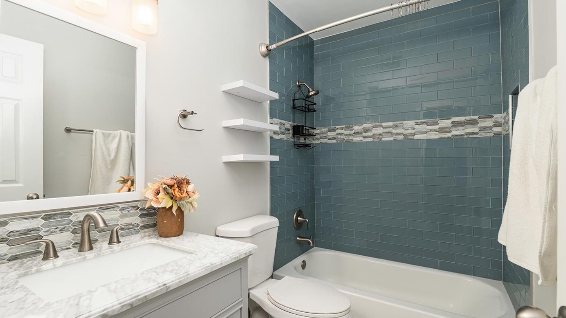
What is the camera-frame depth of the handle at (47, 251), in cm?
82.9
